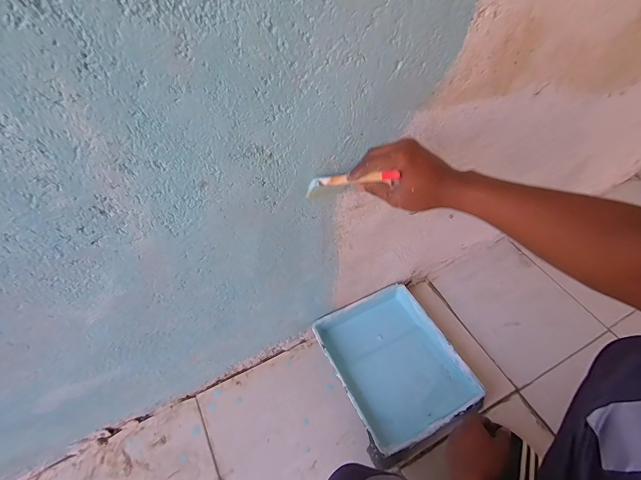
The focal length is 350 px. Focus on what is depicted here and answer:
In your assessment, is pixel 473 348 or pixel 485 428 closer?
pixel 485 428

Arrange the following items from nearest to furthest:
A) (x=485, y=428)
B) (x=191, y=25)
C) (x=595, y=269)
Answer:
(x=191, y=25)
(x=595, y=269)
(x=485, y=428)

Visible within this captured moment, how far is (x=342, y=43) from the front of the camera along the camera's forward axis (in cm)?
42.5

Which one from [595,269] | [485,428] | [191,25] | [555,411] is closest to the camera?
[191,25]

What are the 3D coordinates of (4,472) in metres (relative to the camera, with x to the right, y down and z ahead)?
(-0.640, 0.473, 0.713)

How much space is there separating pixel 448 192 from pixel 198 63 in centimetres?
31.8

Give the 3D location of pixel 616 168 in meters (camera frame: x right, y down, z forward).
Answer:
(1.114, -0.268, 1.325)

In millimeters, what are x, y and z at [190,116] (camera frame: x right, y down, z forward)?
(-148, -140, 400)

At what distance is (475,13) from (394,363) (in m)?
0.744

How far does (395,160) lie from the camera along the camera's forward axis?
0.428 meters

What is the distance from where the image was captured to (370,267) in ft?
2.878

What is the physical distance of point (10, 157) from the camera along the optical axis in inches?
13.60

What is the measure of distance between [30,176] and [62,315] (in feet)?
0.806

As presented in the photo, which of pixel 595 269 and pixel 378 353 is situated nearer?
pixel 595 269

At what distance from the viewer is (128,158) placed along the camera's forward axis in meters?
0.400

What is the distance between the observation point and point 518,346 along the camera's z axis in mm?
949

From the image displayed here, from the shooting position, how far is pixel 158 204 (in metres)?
0.461

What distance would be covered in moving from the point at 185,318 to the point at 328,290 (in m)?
0.336

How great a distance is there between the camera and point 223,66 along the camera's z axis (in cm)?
38.0

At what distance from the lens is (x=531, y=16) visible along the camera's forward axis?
53.8cm

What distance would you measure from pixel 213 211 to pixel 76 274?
199 mm

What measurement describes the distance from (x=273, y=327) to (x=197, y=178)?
1.594 ft

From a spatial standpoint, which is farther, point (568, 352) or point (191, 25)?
point (568, 352)
